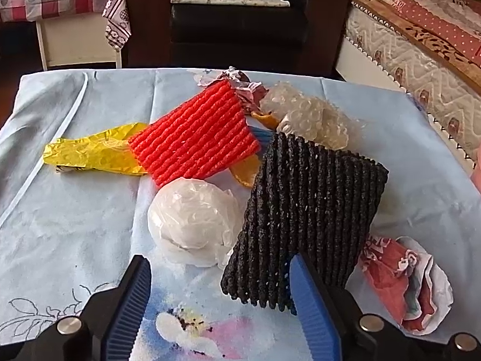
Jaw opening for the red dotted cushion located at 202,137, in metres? Roughly 0.06 metres
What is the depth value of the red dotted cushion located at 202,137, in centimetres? Roughly 25 centimetres
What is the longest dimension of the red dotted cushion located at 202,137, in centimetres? Roughly 9 centimetres
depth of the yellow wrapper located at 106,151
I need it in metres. Roughly 0.26 metres
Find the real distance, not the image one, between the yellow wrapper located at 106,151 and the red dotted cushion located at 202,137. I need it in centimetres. Roughly 8 centimetres
